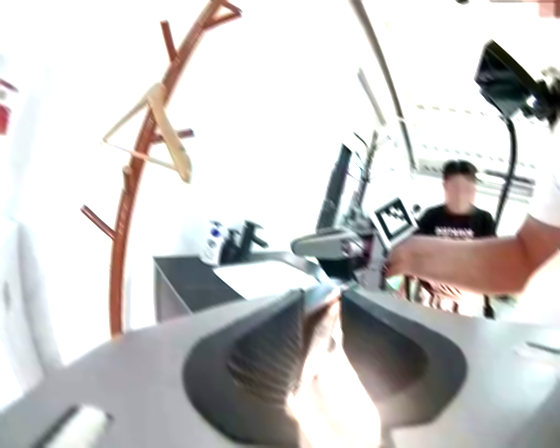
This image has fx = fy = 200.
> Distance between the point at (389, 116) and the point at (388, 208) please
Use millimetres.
Roughly 3201 millimeters in a straight line.
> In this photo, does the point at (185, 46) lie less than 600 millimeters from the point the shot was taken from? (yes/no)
yes
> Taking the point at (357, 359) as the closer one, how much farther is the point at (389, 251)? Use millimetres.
Roughly 176 millimeters farther from the camera.
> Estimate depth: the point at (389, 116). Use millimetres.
2575 millimeters, roughly.
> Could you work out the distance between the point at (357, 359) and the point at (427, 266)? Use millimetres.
Just about 265 millimeters.
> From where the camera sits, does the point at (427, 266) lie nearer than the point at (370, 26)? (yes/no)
yes
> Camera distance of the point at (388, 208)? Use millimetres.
Roughly 273 millimeters from the viewpoint.
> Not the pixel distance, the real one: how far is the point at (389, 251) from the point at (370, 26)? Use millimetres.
It comes to 2293 millimeters.
